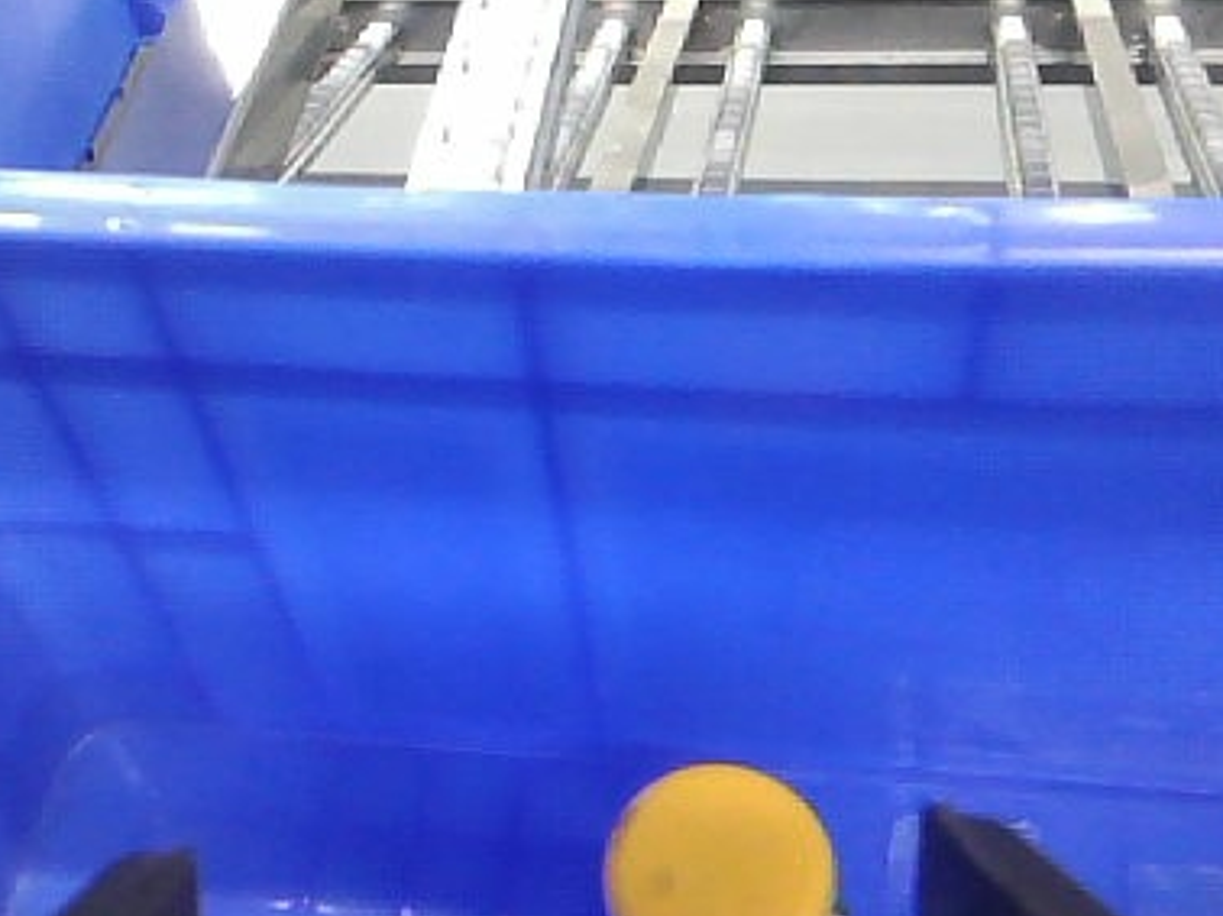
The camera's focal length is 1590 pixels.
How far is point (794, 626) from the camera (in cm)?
31.0
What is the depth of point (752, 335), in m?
0.249
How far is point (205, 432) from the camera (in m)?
0.291
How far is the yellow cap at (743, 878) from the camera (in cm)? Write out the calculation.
True span ≈ 3.8 cm
Endpoints: (606, 878), (836, 878)
Span in the image = 836 - 606 = 230 px
Distance from the camera = focal length * true span / span in the image = 1590 * 3.8 / 230 = 26.3 cm
